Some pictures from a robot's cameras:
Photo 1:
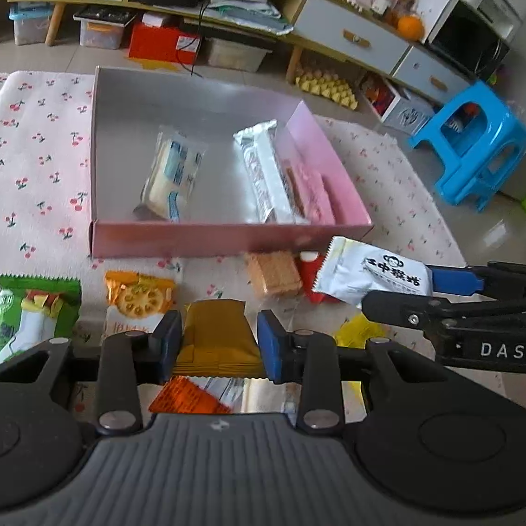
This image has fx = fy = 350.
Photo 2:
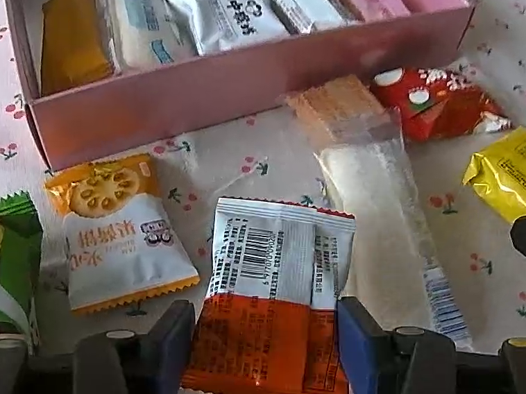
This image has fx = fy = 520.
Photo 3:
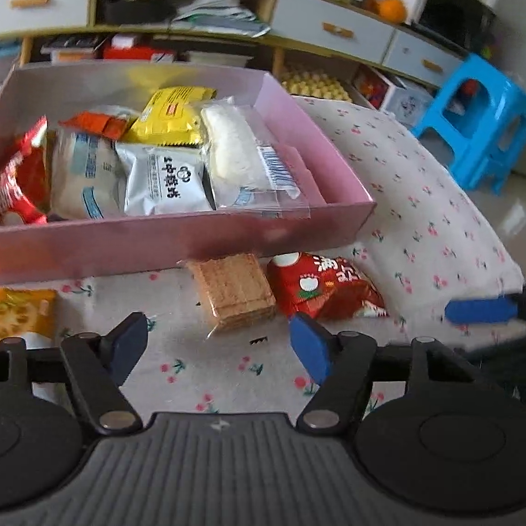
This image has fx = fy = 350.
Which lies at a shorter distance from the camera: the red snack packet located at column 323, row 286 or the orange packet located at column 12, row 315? Closer: the orange packet
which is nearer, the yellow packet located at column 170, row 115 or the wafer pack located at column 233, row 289 The wafer pack is the nearer one.
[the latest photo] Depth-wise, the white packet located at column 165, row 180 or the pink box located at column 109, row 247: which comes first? Going with the pink box.
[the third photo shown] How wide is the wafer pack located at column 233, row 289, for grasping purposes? About 3.7 cm across.
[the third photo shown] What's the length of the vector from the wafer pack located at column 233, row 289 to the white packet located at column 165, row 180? I get 8.5 cm.
